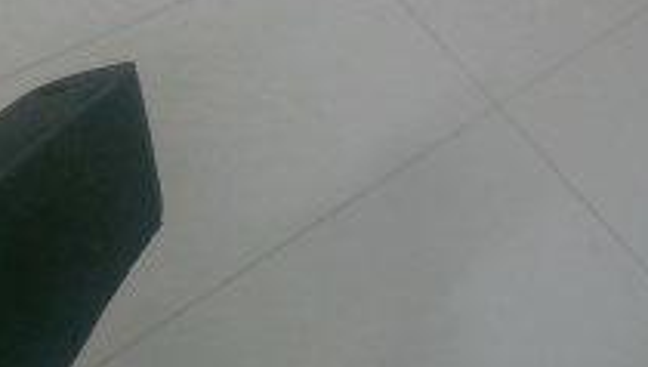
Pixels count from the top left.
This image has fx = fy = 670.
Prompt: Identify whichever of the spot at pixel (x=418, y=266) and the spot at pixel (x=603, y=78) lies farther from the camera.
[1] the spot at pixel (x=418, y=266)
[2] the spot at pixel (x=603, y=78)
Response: [2]

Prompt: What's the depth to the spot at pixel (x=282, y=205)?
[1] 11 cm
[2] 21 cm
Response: [2]

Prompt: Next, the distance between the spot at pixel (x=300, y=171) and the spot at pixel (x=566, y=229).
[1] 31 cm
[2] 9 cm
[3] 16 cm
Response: [2]

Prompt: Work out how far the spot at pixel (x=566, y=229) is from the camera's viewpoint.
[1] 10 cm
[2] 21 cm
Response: [2]

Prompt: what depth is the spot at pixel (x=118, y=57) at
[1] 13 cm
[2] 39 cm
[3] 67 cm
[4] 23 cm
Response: [4]

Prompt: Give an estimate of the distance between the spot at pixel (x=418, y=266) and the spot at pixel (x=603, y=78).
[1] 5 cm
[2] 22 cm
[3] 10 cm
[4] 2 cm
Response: [3]

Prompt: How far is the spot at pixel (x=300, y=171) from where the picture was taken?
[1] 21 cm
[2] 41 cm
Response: [1]

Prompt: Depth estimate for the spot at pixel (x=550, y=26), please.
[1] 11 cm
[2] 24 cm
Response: [2]

